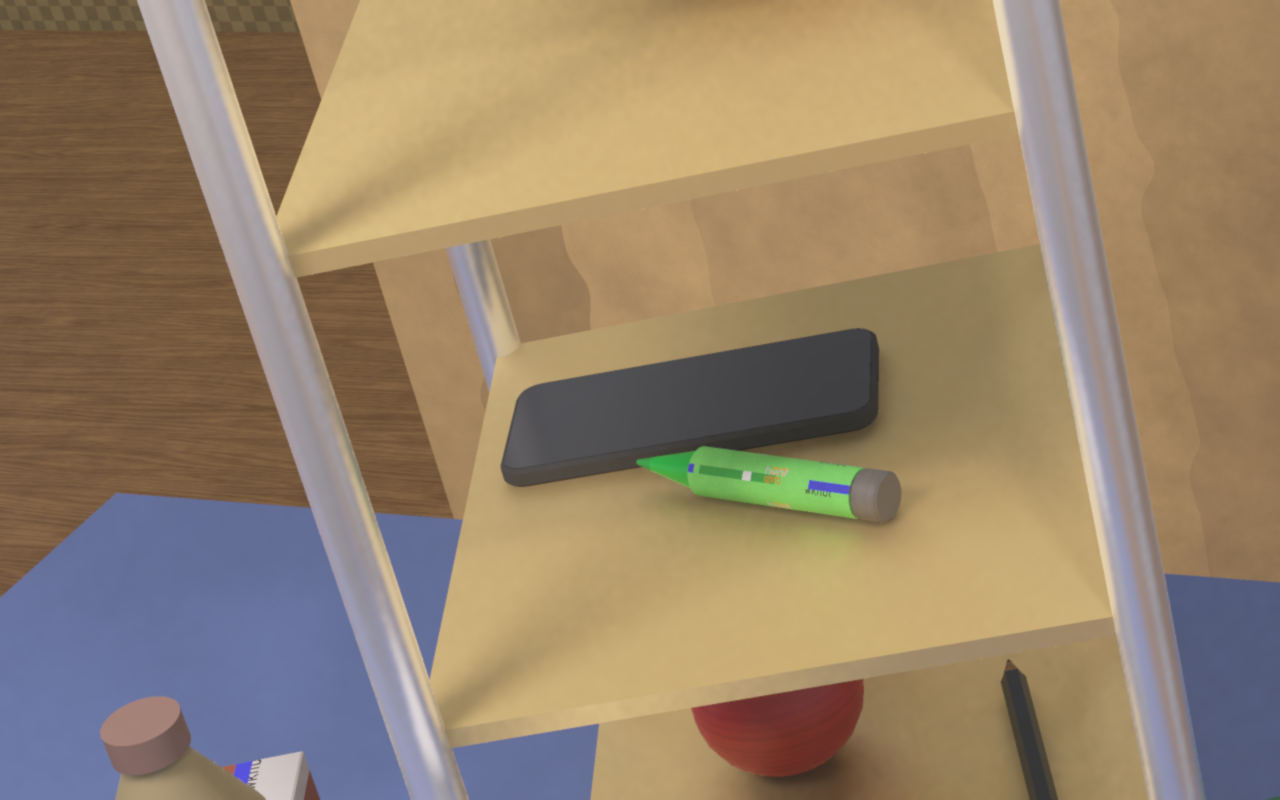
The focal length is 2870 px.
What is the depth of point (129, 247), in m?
4.456
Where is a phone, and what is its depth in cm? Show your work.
Location: (693, 406)
Endpoints: (507, 439), (878, 375)
Size in the image = √((878 - 507)² + (439 - 375)²) = 376 px
Physical size ≈ 14.6 cm
Depth = focal length × physical size / size in the image = 2870 × 14.6 / 376 = 111.4 cm
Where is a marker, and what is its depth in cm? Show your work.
Location: (783, 482)
Endpoints: (765, 504), (772, 455)
Size in the image = √((772 - 765)² + (504 - 455)²) = 49 px
Physical size ≈ 1.8 cm
Depth = focal length × physical size / size in the image = 2870 × 1.8 / 49 = 105.4 cm
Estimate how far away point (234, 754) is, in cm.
133.5
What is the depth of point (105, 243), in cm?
449.5
